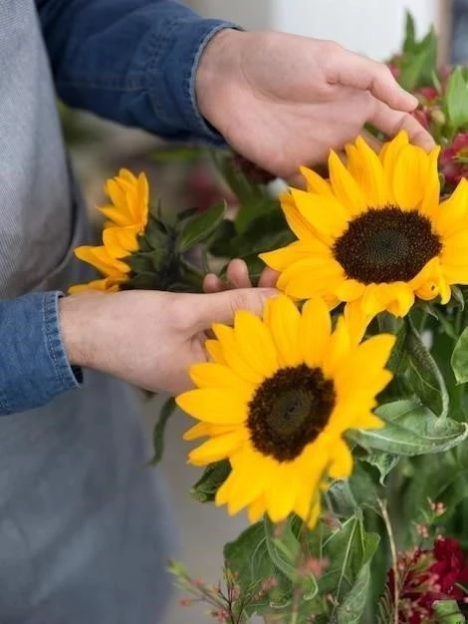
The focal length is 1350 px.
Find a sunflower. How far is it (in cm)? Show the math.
Position in the image: (284, 405)
Endpoints: (236, 512), (326, 305)
Size in the image = √((326 − 236)² + (512 − 305)²) = 226 px
Physical size ≈ 13.9 cm
Depth = focal length × physical size / size in the image = 1350 × 13.9 / 226 = 83.0 cm
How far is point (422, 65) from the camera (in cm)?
110.8
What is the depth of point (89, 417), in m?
1.253
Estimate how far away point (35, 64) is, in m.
1.100
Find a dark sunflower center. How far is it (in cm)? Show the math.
Position in the image: (386, 245)
Endpoints: (335, 256), (437, 236)
Size in the image = √((437 − 335)² + (256 − 236)²) = 104 px
Physical size ≈ 7.0 cm
Depth = focal length × physical size / size in the image = 1350 × 7.0 / 104 = 90.9 cm
